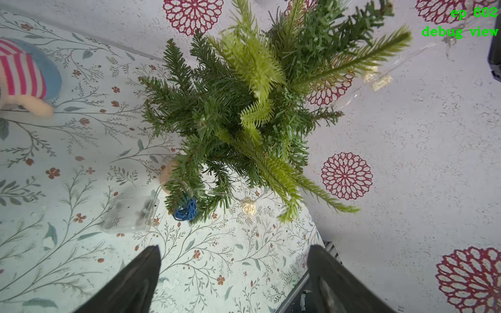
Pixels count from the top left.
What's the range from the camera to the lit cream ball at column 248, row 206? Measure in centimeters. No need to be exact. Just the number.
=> 47
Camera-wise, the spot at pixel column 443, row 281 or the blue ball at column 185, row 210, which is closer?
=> blue ball at column 185, row 210
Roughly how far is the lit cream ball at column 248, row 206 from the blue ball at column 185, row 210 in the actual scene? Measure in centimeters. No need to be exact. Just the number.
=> 30
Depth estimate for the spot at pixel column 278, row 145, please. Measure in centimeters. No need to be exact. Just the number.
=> 17
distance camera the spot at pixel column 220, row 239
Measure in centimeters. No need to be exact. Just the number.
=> 40
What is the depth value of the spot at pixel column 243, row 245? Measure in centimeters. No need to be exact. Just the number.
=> 43
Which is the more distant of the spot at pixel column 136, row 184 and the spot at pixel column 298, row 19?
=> spot at pixel column 136, row 184
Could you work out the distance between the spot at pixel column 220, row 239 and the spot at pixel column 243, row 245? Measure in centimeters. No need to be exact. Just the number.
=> 7
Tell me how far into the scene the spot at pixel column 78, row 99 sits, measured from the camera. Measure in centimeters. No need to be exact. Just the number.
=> 34
